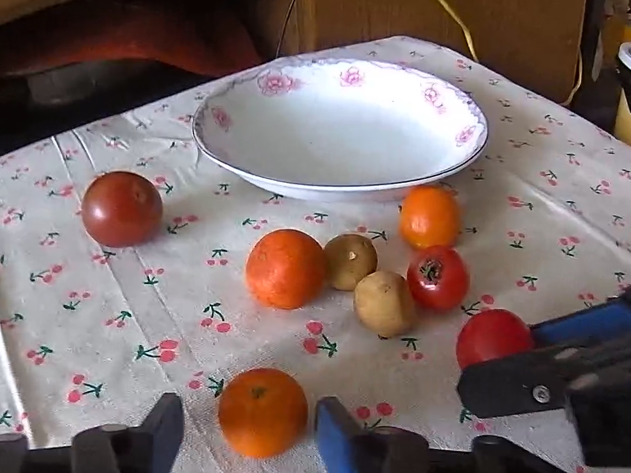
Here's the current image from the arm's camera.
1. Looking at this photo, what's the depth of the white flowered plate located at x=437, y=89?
29.2 cm
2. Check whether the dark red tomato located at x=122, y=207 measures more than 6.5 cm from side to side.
nope
